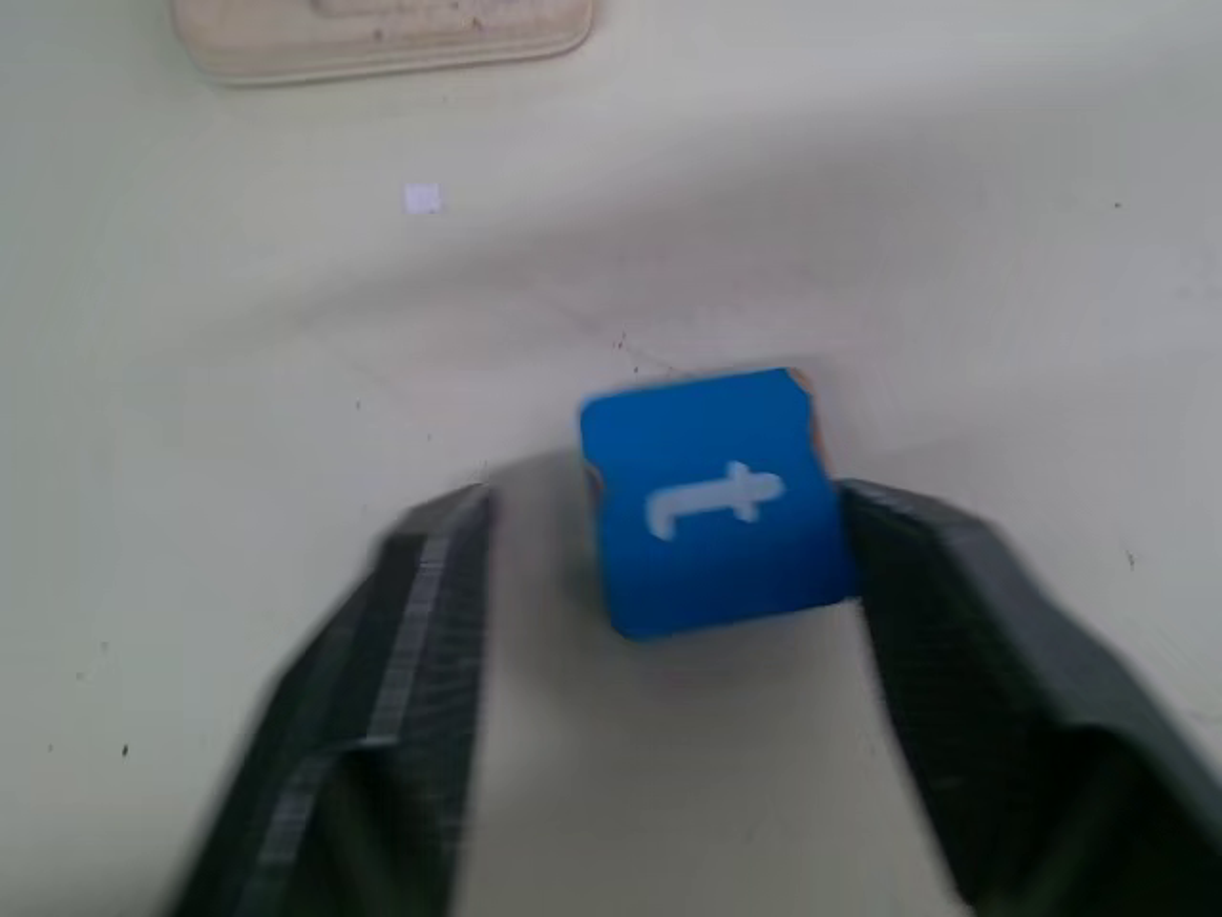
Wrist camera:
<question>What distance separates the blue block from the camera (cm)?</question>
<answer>10 cm</answer>
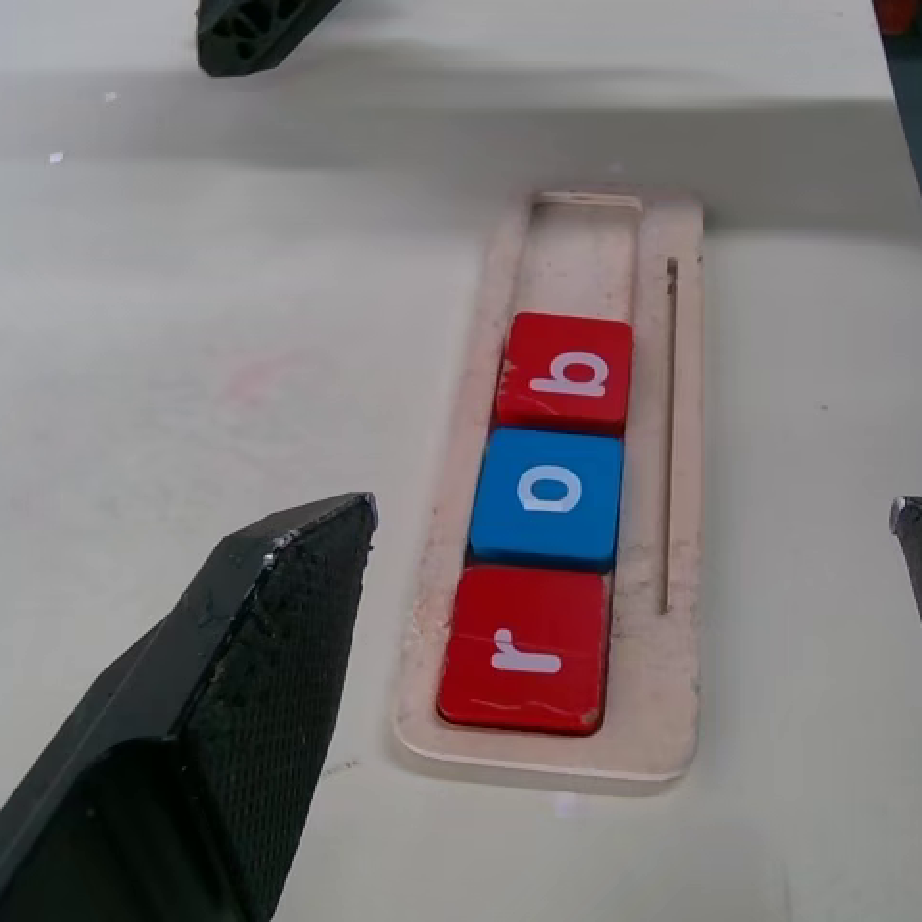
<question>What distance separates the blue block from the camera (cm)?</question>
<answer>17 cm</answer>
